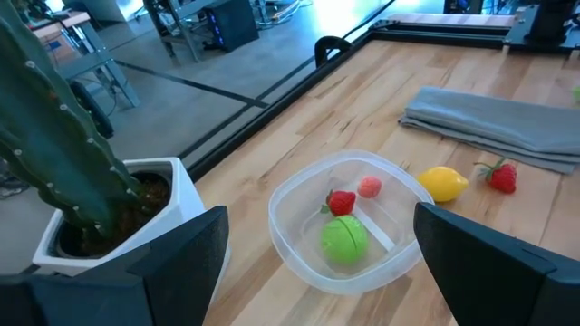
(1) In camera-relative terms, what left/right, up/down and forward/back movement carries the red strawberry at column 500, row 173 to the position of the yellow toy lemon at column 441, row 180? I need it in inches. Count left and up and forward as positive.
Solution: (2.9, -0.3, -0.1)
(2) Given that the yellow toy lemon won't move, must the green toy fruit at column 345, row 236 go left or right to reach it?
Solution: right
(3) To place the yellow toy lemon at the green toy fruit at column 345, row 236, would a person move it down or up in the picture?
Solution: down
